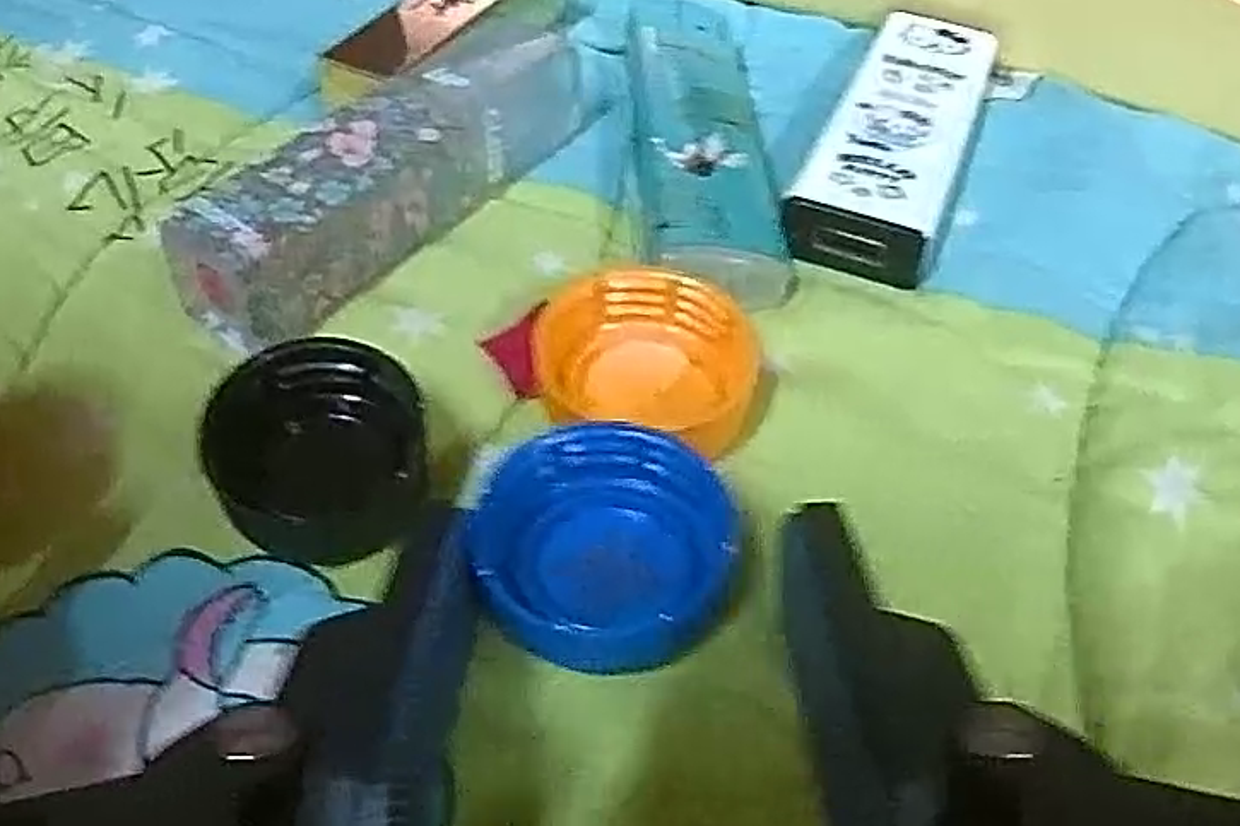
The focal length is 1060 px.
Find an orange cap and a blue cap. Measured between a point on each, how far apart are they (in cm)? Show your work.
Orange cap: at (645, 361), depth ≈ 14.4 cm
Blue cap: at (602, 537), depth ≈ 12.5 cm
Difference in the image plane ≈ 2.0 cm
Depth difference = 14.4 - 12.5 = 1.9 cm
Total distance = √(difference in the image plane² + depth difference²) = √(2.0² + 1.9²) = 2.8 cm
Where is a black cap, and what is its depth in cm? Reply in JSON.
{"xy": [312, 445], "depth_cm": 13.1}
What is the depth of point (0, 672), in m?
0.108
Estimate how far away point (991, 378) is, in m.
0.153
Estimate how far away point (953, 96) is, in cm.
19.3
